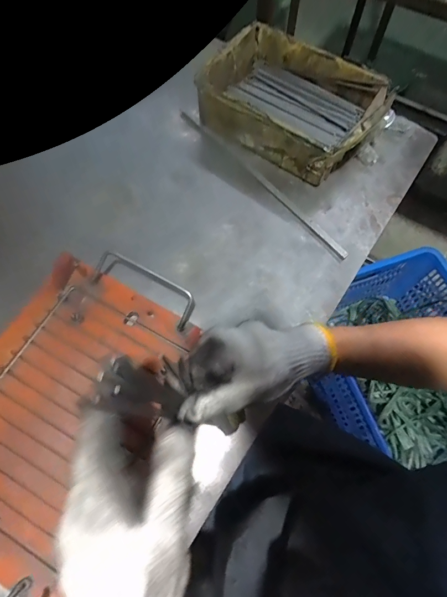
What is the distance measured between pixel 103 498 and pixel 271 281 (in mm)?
330

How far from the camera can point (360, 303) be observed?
114.6 cm

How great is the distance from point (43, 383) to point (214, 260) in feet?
0.832

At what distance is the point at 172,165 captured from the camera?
529mm

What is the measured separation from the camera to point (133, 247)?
46.5cm

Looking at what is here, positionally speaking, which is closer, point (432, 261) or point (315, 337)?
point (315, 337)

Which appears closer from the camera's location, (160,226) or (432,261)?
(160,226)

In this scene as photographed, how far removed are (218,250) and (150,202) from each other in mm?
120

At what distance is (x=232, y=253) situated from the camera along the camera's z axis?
0.481 metres

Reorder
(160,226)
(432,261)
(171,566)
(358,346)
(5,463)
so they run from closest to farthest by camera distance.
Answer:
(171,566) → (358,346) → (5,463) → (160,226) → (432,261)

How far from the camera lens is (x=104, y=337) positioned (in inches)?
16.36

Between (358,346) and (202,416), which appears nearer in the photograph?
(202,416)

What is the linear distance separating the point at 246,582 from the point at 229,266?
367 millimetres

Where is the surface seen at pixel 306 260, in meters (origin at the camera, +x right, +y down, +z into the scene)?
(0.114, -0.053, 0.481)

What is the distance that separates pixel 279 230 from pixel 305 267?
65mm

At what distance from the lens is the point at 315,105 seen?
1.776 ft

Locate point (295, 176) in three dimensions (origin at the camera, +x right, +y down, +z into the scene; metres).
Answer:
(0.108, -0.183, 0.527)

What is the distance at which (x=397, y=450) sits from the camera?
3.183 ft

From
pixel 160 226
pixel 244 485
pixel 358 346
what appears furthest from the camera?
pixel 244 485

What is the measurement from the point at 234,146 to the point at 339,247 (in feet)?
0.735

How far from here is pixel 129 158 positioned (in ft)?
1.745

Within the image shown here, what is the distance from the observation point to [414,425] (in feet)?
3.229

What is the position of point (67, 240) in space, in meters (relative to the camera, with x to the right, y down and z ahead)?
(-0.212, -0.078, 0.474)
